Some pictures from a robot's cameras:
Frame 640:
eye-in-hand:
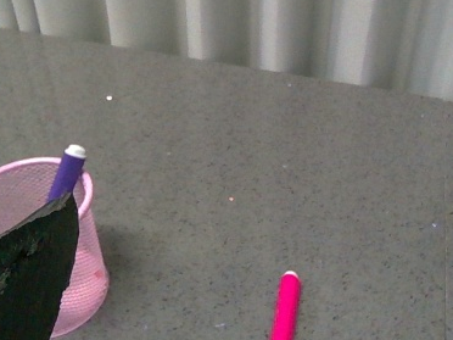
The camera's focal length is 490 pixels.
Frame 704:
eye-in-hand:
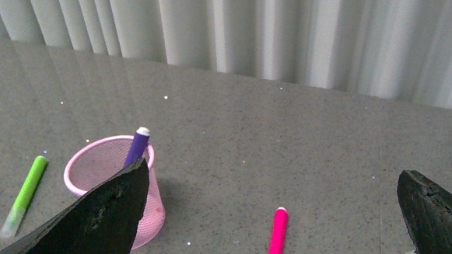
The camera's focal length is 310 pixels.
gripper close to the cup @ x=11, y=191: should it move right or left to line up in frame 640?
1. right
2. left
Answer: 2
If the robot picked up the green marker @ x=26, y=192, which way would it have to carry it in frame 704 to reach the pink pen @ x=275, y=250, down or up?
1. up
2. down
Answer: 2
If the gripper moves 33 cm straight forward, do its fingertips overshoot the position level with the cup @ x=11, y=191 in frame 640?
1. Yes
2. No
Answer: 1
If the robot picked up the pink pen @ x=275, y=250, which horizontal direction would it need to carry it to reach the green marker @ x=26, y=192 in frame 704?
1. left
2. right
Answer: 1
